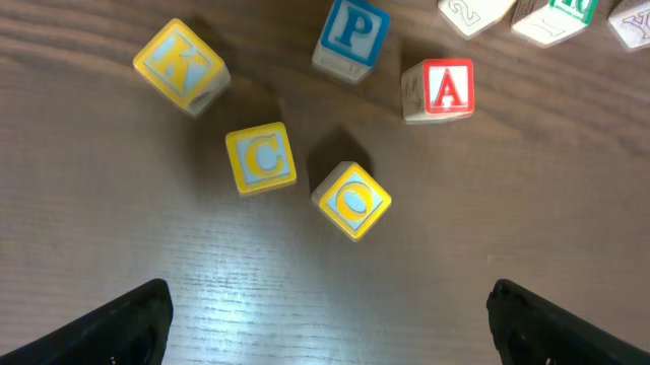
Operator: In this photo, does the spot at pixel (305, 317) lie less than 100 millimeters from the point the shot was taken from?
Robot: No
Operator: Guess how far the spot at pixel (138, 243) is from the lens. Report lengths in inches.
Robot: Around 7.2 inches
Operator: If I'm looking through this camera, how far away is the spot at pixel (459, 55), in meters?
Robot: Around 0.209 meters
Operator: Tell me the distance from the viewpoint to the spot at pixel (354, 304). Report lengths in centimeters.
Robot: Around 20.9 centimeters
